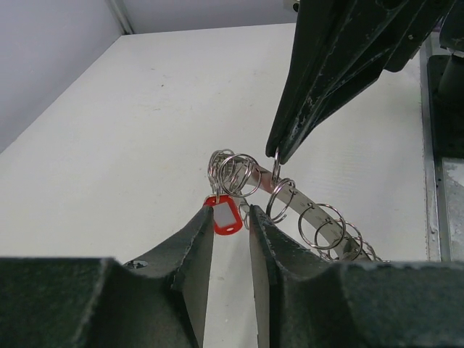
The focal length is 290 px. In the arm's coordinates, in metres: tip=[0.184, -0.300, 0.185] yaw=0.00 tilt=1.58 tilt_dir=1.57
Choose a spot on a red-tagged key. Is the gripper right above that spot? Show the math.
Red-tagged key: pixel (228, 220)
Where the gripper would land: (238, 225)
Gap right in the picture ≈ -0.006 m
Gap up in the picture ≈ 0.003 m
Picture right, in the arm's axes = (cos(yaw), sin(yaw)) = (cos(0.00), sin(0.00)) = (1.000, 0.000)
Picture up, in the arm's axes = (-sin(yaw), cos(yaw)) = (0.000, 1.000)
Move = gap right × picture right + gap up × picture up = -0.006 × (1.000, 0.000) + 0.003 × (0.000, 1.000) = (-0.006, 0.003) m
Goal = tip + move = (0.184, -0.300) + (-0.006, 0.003) = (0.178, -0.297) m
Length of the move = √((-0.006)² + 0.003²) = 0.007 m
Lined up (within 0.02 m)? 0.007 < 0.02, so yes
